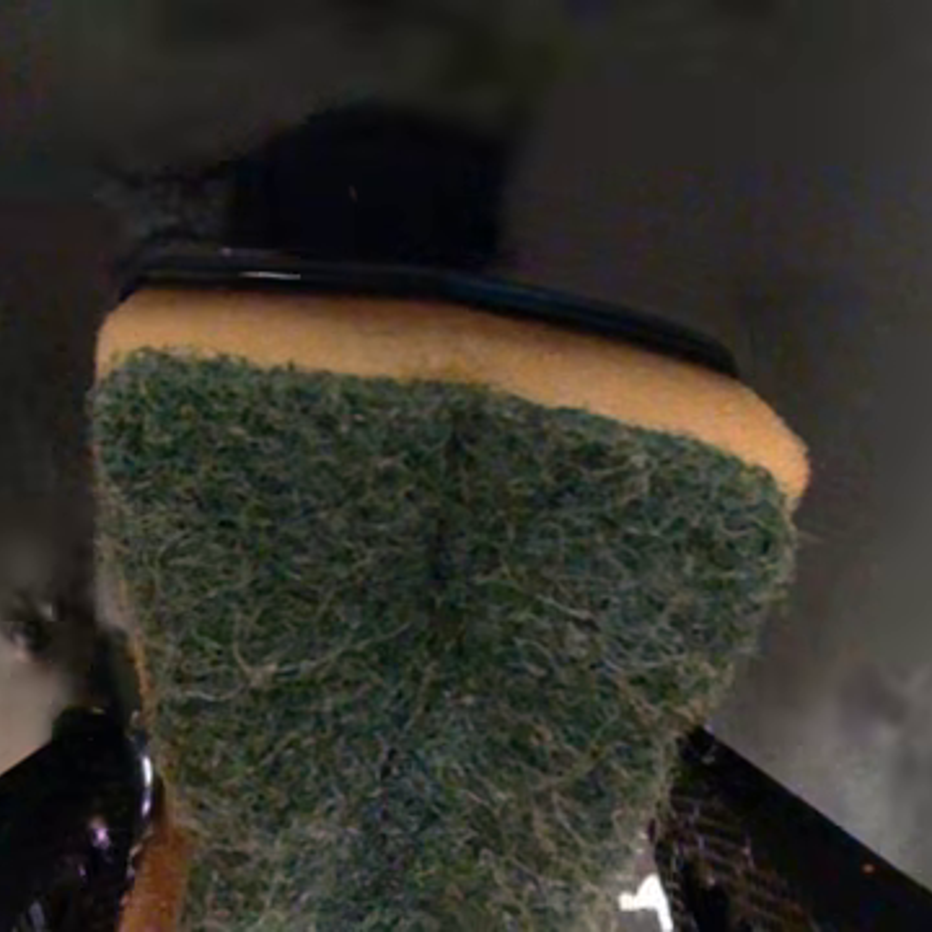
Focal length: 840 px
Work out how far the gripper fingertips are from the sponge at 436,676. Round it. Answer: 2 cm
